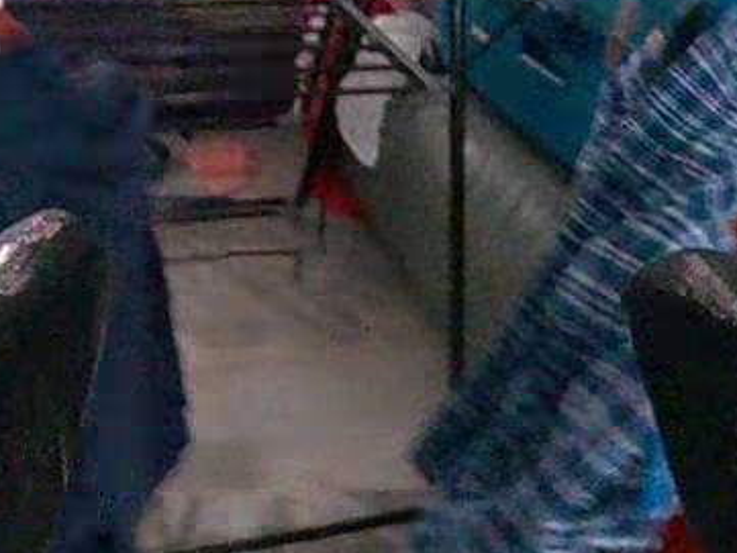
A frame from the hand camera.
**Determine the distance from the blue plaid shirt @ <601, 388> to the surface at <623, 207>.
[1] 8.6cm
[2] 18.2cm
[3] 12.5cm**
[1] 8.6cm

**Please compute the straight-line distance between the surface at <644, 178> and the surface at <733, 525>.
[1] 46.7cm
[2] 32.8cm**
[2] 32.8cm

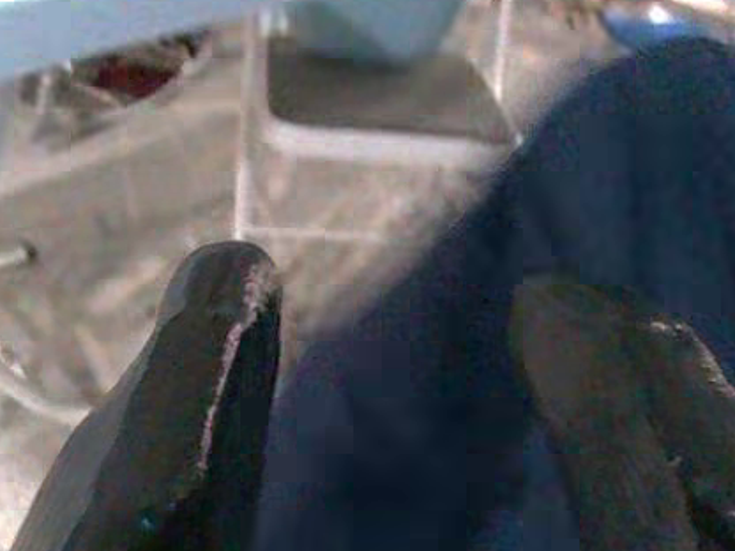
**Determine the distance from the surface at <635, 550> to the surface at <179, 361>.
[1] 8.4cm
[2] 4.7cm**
[2] 4.7cm

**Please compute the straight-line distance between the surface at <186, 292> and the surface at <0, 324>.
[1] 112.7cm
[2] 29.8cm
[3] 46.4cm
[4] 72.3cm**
[1] 112.7cm

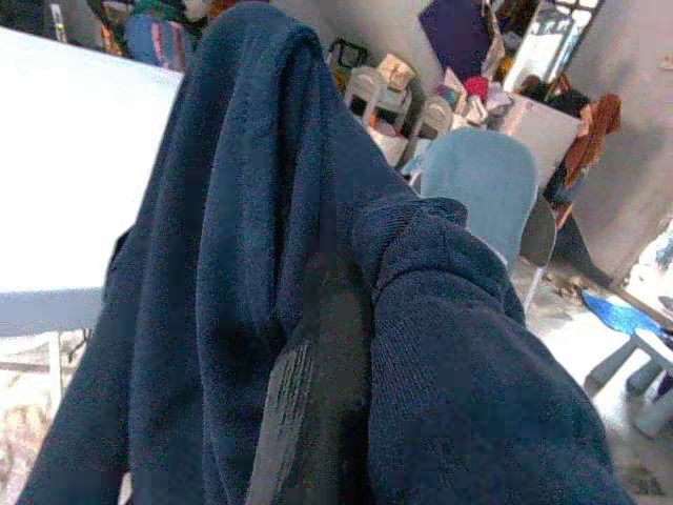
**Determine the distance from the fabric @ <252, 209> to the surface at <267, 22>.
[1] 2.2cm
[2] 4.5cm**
[2] 4.5cm

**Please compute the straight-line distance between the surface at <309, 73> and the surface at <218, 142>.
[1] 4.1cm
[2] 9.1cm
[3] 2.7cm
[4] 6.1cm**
[3] 2.7cm

